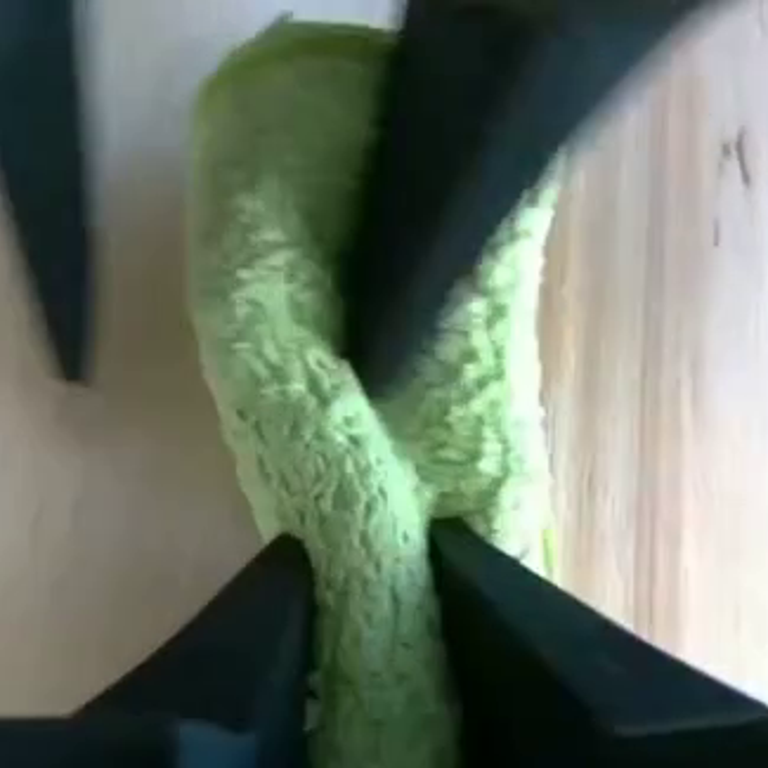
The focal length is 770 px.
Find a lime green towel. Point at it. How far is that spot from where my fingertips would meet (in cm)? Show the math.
Where the fingertips would meet: pixel (368, 559), depth ≈ 10.9 cm
Lime green towel: pixel (358, 464), depth ≈ 10.0 cm
Ahead = object depth − fingertip depth = 10.0 − 10.9 = -0.9 cm
Right of the fingertips ≈ -0.2 cm
Down from the fingertips ≈ -1.4 cm
Total distance = √(ahead² + right² + down²) = √((-0.9)² + (-0.2)² + (-1.4)²) = 1.7 cm
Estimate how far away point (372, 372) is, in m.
0.103
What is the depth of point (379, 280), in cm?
9.9
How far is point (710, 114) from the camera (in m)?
0.153
